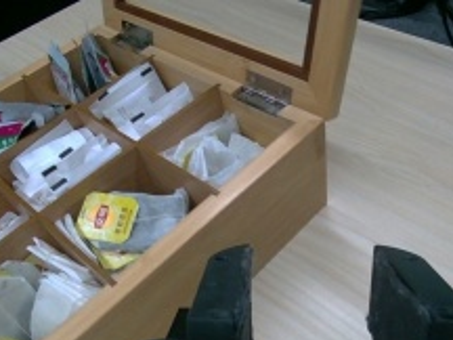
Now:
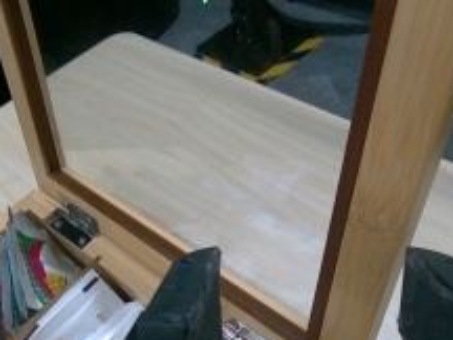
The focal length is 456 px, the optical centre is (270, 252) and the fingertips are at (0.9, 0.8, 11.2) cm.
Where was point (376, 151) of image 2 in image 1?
out of view
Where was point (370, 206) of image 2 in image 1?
out of view
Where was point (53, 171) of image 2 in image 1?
[119, 2]
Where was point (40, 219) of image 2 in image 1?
[106, 39]
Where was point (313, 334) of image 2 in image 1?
[306, 67]
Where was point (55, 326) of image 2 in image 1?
[120, 96]
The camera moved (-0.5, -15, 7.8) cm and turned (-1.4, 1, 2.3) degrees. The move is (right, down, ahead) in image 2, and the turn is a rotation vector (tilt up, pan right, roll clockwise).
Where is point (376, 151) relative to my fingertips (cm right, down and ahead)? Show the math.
In image 1: out of view, so can't triangulate
Estimated depth ≈ 12.0 cm
Right of the camera = (x - centre x) × depth / focal length = (376 - 270) × 12.0 / 456 = 2.8 cm
Down from the camera = (y - centre y) × depth / focal length = (151 - 252) × 12.0 / 456 = -2.7 cm
Offset = (right, down, depth) - fingertips = (2.8, -2.7, 12.0) - (0.9, 0.8, 11.2) = (1.9, -3.5, 0.8) cm
Would the fingertips close on that exact spot? no
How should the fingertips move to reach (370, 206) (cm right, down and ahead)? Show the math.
In image 1: out of view, so can't triangulate
Estimated depth ≈ 13.0 cm
Right of the camera = (x - centre x) × depth / focal length = (370 - 270) × 13.0 / 456 = 2.9 cm
Down from the camera = (y - centre y) × depth / focal length = (206 - 252) × 13.0 / 456 = -1.3 cm
Offset = (right, down, depth) - fingertips = (2.9, -1.3, 13.0) - (0.9, 0.8, 11.2) = (2.0, -2.1, 1.8) cm
Would the fingertips close on that exact spot? no
